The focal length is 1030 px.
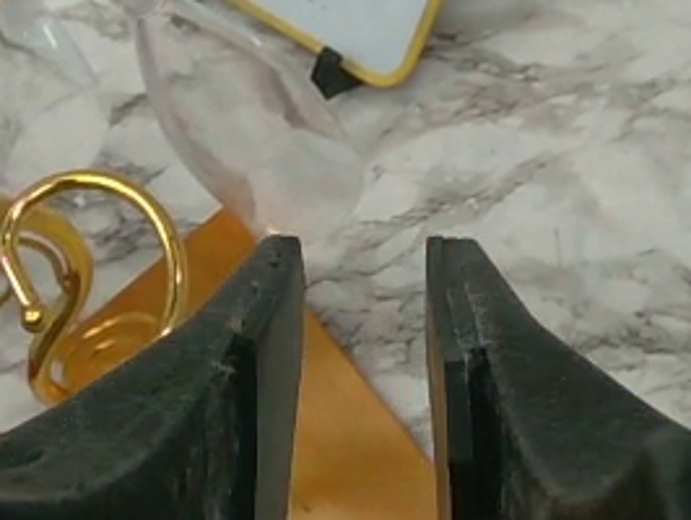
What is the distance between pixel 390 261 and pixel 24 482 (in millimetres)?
476

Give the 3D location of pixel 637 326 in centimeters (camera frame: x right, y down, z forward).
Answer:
(14.0, 3.1, 48.9)

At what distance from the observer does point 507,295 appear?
0.380 feet

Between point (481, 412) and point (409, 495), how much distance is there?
1.305ft

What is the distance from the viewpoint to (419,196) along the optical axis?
552mm

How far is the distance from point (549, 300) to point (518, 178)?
0.231 ft

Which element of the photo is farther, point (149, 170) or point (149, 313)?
point (149, 170)

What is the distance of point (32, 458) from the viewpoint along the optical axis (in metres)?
0.076

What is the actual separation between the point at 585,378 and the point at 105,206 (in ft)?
1.783

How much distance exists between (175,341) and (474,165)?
1.496ft

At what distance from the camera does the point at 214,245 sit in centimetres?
55.8

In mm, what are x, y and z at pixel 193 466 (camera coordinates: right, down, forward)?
(-11, 15, 77)

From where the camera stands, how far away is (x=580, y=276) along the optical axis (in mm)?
507

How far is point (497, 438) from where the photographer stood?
0.081 metres

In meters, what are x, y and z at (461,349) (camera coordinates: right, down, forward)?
(0.011, 0.008, 0.100)

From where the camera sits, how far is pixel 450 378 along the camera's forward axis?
0.098 metres

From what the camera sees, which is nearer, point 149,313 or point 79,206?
point 149,313

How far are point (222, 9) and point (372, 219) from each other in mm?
185

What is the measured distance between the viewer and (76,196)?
62.2 centimetres

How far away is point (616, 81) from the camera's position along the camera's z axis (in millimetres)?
540
